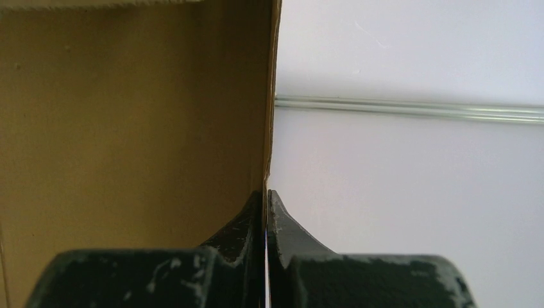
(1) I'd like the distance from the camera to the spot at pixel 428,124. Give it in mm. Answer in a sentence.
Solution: The range from the camera to the spot at pixel 428,124 is 702 mm.
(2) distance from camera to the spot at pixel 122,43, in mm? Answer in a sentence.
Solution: The camera is separated from the spot at pixel 122,43 by 164 mm.
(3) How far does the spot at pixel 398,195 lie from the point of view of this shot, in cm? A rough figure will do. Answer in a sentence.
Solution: The depth of the spot at pixel 398,195 is 63 cm.
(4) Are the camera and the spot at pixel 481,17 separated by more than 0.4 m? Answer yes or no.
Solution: yes
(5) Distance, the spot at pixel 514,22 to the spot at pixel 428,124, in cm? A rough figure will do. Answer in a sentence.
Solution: The segment joining the spot at pixel 514,22 and the spot at pixel 428,124 has a length of 26 cm.
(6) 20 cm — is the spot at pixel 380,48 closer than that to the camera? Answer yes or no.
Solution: no
